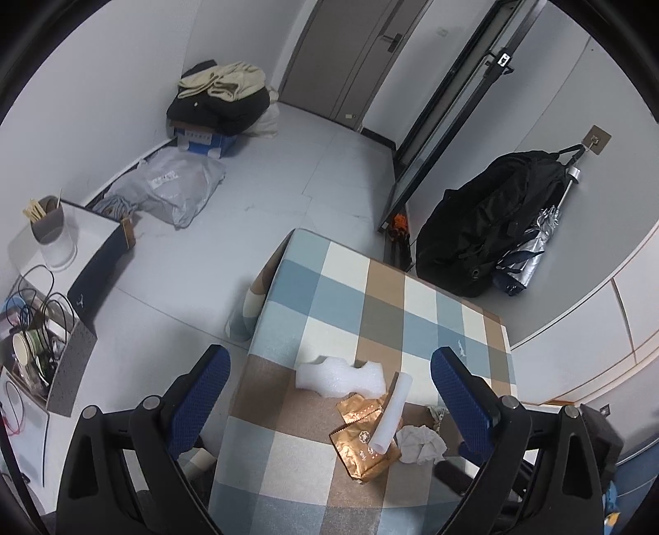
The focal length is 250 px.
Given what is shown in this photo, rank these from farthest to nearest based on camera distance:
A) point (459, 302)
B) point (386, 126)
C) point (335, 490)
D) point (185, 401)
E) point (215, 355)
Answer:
1. point (386, 126)
2. point (459, 302)
3. point (335, 490)
4. point (215, 355)
5. point (185, 401)

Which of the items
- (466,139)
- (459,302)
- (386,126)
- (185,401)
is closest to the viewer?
(185,401)

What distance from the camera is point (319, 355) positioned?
0.830ft

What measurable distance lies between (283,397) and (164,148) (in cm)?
108.9

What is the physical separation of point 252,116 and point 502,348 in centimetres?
117.5

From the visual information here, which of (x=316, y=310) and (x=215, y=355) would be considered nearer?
(x=215, y=355)

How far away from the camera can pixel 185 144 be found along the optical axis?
0.968 metres

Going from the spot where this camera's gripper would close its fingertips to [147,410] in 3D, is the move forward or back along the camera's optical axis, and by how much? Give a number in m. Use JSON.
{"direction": "back", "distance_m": 0.072}

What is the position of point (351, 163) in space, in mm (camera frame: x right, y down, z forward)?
(148, -775, 1555)

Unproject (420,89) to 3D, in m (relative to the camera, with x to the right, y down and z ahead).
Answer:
(0.802, -1.668, 1.645)

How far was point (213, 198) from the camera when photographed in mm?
899

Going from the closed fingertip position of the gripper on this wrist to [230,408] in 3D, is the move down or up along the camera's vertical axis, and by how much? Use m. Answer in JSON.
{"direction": "down", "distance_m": 0.076}

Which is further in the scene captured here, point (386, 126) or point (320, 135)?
point (386, 126)

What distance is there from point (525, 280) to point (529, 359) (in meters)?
0.230

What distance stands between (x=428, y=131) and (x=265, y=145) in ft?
3.636

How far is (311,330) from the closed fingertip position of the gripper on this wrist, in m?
0.137

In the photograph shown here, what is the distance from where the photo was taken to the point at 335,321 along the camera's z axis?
0.284 meters

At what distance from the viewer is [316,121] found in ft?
6.106

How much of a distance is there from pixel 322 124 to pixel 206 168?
1448mm

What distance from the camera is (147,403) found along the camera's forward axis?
0.061m

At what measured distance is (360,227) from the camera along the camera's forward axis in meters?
1.151

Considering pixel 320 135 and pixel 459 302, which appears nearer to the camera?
pixel 459 302

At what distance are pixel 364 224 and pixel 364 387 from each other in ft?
3.355

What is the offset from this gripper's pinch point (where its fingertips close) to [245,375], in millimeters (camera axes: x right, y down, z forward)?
(-76, 52, 80)

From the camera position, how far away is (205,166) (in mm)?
823

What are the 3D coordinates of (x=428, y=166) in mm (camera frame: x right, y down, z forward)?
(384, -440, 853)

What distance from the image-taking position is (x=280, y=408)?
0.206m
